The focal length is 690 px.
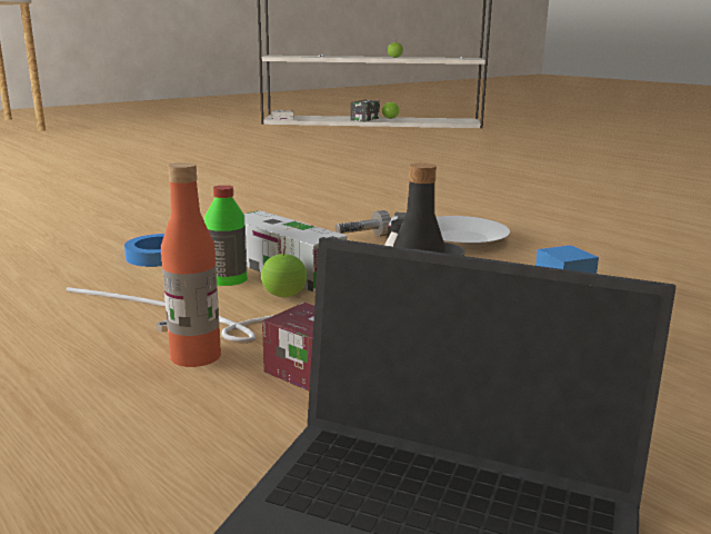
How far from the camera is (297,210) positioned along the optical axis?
4.826 ft

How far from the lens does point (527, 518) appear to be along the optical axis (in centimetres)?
54.2

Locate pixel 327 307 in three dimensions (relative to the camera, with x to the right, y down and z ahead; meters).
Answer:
(-0.026, 0.038, 0.639)

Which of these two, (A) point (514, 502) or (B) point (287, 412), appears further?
(B) point (287, 412)

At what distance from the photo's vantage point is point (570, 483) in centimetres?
57.9

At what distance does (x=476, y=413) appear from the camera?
60.1 cm

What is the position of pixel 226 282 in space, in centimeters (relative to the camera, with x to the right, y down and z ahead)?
(-19.7, 2.3, 104.4)

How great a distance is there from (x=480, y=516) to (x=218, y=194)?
63.7 centimetres

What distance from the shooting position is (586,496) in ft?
1.866

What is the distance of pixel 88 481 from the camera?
1.964 feet

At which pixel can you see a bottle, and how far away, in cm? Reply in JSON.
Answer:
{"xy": [189, 275], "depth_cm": 76.2}

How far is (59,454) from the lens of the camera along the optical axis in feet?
2.083

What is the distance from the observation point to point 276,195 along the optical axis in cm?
160.1

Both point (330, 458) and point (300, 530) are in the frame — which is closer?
point (300, 530)

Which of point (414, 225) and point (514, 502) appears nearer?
point (514, 502)

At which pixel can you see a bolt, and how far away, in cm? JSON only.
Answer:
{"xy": [371, 225], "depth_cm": 127.9}

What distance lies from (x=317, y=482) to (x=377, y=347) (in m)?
0.128

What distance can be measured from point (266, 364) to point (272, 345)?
0.030 metres

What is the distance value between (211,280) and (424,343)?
0.947 ft
